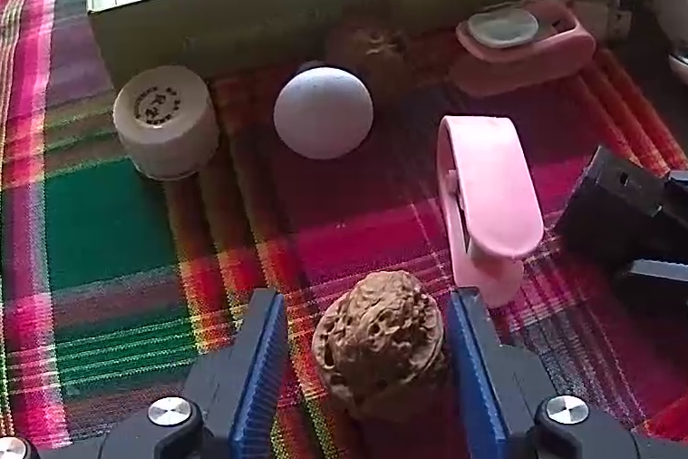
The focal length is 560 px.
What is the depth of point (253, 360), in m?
0.091
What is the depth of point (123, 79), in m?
0.153
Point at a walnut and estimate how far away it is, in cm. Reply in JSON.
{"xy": [381, 345], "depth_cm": 10.0}
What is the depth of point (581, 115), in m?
0.171
